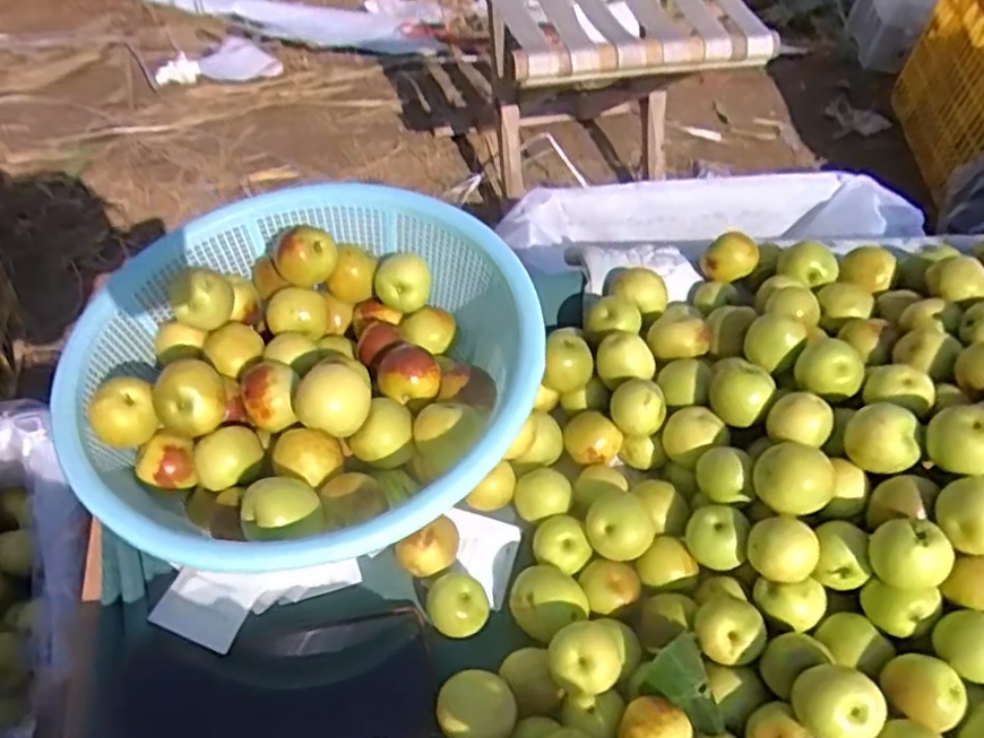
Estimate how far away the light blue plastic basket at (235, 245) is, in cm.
43.8
